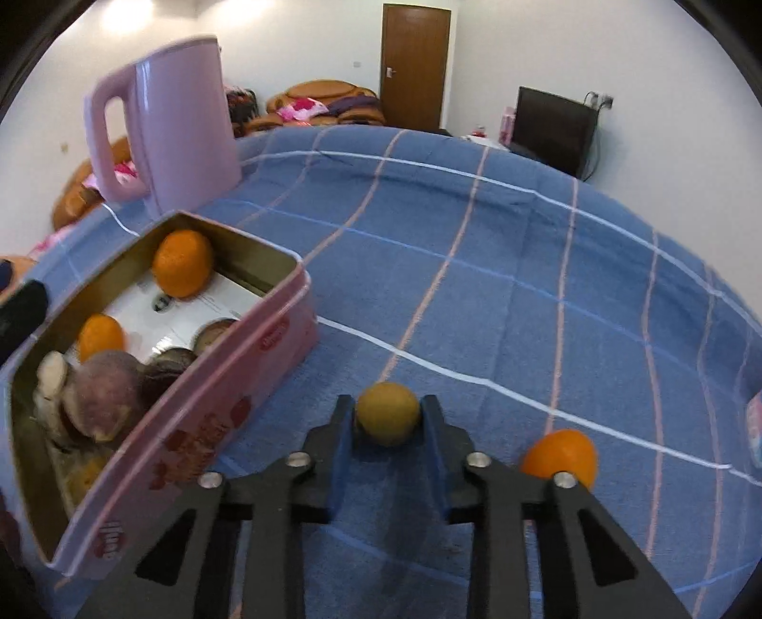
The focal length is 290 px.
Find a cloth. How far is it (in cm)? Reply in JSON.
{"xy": [524, 286], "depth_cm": 18.9}
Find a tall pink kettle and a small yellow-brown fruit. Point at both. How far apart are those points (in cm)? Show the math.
Tall pink kettle: pixel (172, 124), depth ~ 18.6 cm
Small yellow-brown fruit: pixel (388, 419), depth ~ 10.4 cm
Offset across the image ~ 33.1 cm
Depth offset = 18.6 - 10.4 = 8.2 cm
Straight-line distance = sqrt(offset across the image**2 + depth offset**2) = sqrt(33.1**2 + 8.2**2) = 34.1 cm
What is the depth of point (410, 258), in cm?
20.3
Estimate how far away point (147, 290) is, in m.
0.168
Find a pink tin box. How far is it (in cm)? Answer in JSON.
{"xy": [286, 305], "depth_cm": 11.8}
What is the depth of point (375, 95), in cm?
278.3
